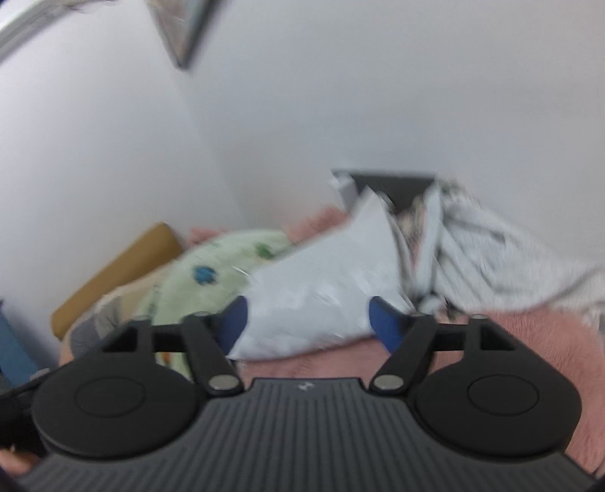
- sensor-to-pixel (147, 245) distance: 115.4 cm
- farther object (pixel (432, 249) | pixel (371, 158)): pixel (371, 158)
- pixel (337, 130) distance from viewpoint: 45.8 cm
- estimated depth of pixel (201, 252): 57.0 cm
- sensor-to-pixel (183, 140) distance: 122.5 cm
- distance from camera to pixel (132, 105): 104.6 cm
- point-to-point distance pixel (132, 105)–pixel (201, 252): 101.9 cm
